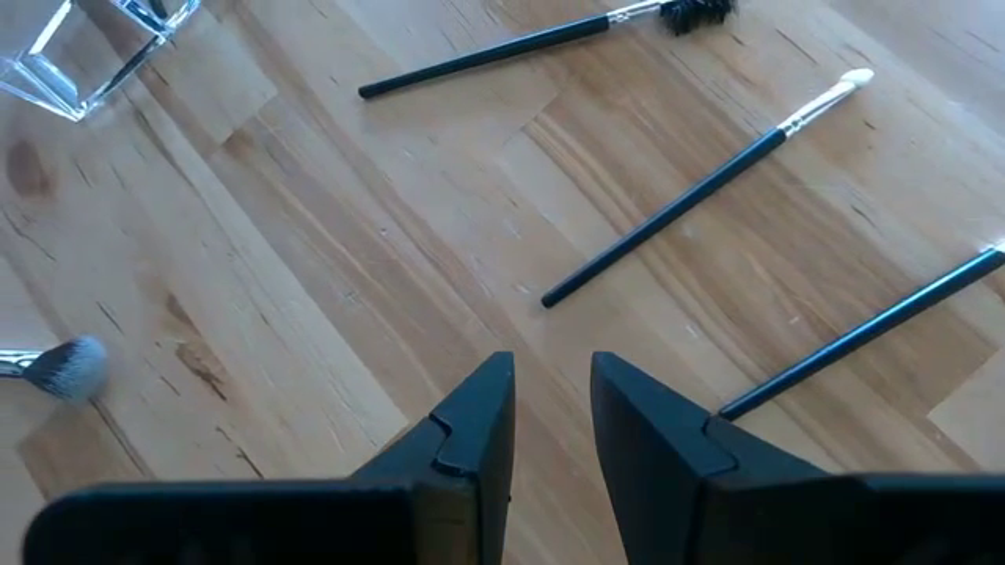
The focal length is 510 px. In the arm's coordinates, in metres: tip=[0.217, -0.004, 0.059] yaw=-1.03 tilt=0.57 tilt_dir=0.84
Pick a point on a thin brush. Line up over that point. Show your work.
Thin brush: at (65, 369)
Spot straight below the gripper: (581, 373)
Offset right in the picture ≈ -0.195 m
Offset up in the picture ≈ 0.000 m
Picture right, in the arm's axes = (cos(yaw), sin(yaw)) = (cos(-1.03), sin(-1.03)) = (0.515, -0.857)
Picture up, in the arm's axes = (-sin(yaw), cos(yaw)) = (0.857, 0.515)
Move = offset right · picture right + offset up · picture up = -0.195 · (0.515, -0.857) + 0.000 · (0.857, 0.515) = (-0.100, 0.167) m
Target = tip + move = (0.217, -0.004) + (-0.100, 0.167) = (0.117, 0.163) m
Distance to move = √((-0.100)² + 0.167²) = 0.195 m
Lined up before the move (within 0.02 m)? 0.195 ≥ 0.02, so no
